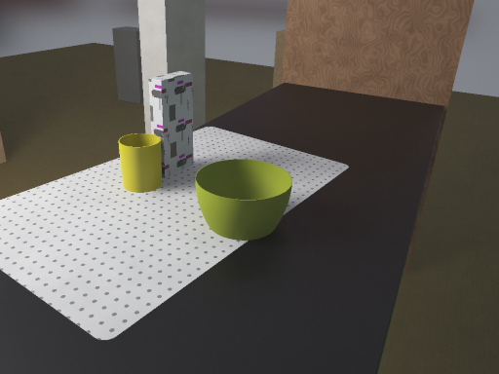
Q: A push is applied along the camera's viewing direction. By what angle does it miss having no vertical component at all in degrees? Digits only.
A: 26
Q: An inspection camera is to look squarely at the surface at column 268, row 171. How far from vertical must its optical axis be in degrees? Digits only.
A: 85
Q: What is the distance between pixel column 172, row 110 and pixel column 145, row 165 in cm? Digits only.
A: 12
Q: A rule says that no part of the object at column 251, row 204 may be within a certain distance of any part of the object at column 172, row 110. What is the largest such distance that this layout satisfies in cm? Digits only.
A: 14
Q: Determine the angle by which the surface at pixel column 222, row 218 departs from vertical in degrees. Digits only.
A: 13
